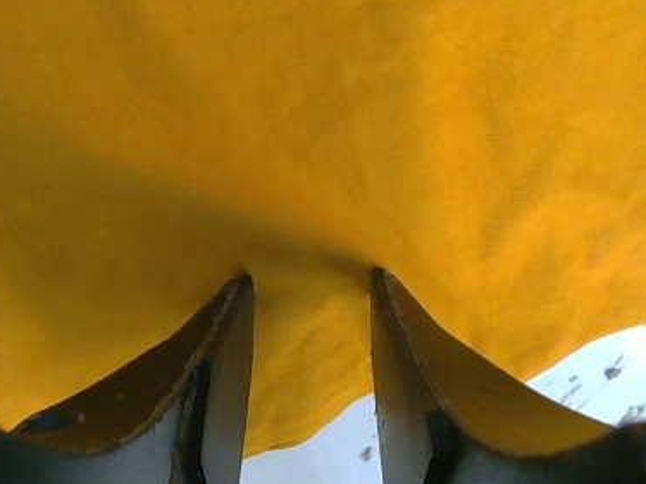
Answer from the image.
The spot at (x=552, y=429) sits 70 mm from the camera.
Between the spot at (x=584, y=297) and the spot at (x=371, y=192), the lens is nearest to the spot at (x=371, y=192).
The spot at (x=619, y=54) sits 150 mm from the camera.
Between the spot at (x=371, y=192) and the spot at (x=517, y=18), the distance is 48 mm.
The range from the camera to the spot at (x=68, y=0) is 113 mm.
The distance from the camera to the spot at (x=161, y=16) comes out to 118 mm.
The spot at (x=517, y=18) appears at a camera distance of 138 mm.
